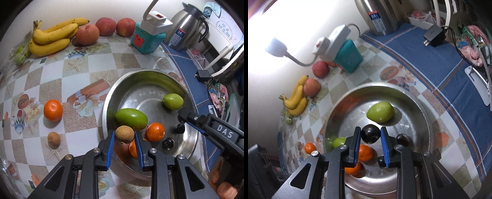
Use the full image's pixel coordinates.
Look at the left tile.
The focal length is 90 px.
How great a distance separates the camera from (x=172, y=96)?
191 millimetres

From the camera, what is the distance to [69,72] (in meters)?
0.183

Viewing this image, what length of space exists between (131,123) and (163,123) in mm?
92

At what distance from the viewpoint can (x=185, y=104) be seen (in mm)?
216

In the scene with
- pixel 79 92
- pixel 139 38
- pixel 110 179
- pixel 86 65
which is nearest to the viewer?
pixel 110 179

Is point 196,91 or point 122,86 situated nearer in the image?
point 122,86

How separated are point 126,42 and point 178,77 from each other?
0.209 meters

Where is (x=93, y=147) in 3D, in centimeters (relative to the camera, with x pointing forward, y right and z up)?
(15.4, -5.5, -7.3)

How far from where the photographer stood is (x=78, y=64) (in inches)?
7.70

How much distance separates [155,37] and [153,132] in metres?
0.239

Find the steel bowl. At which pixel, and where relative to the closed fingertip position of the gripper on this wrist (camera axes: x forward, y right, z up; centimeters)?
[152,73], offset (6.9, 6.7, 11.5)

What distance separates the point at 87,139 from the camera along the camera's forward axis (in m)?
0.156

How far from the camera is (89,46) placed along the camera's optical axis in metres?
0.223

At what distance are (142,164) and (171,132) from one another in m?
0.165

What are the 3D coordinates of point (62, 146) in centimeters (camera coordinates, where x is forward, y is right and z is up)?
(13.9, -11.6, -7.3)

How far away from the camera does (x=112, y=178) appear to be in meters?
0.141

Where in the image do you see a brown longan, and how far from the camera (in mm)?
[124,134], 114 mm

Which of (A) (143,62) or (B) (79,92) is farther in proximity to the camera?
(A) (143,62)

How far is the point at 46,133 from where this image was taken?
13.7 cm
